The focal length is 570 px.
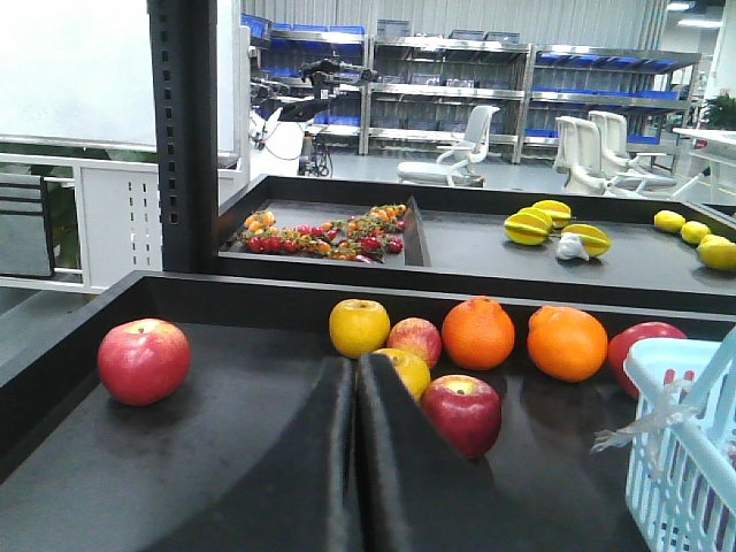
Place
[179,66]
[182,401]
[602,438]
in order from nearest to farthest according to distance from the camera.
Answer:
[602,438]
[182,401]
[179,66]

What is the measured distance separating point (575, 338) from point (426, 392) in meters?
0.23

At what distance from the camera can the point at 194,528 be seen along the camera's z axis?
6.2 centimetres

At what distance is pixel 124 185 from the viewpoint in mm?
1501

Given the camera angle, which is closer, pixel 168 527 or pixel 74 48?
pixel 168 527

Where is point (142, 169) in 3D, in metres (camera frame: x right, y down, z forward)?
(-0.572, -0.214, 1.489)

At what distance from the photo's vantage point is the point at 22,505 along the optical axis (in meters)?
0.48

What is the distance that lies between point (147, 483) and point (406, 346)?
32.7 centimetres

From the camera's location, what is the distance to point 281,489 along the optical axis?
70 millimetres

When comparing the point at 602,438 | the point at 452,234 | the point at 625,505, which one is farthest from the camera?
the point at 452,234

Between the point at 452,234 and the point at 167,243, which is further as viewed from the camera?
the point at 452,234

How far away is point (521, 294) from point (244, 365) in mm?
448

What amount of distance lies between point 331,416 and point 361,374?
0.02 m

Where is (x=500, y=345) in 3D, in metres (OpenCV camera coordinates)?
(0.177, 0.119, 0.726)

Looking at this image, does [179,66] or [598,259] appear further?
[598,259]

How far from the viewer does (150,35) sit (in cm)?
76.4

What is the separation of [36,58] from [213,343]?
1.09m

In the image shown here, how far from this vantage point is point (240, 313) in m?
0.83

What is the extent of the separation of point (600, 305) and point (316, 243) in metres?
0.57

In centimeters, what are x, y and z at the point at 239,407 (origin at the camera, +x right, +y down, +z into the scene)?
(-13.5, 17.4, 63.5)

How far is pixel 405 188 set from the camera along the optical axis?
1.58 metres

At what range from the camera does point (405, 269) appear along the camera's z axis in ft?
2.99

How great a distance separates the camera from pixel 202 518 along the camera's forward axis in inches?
2.49
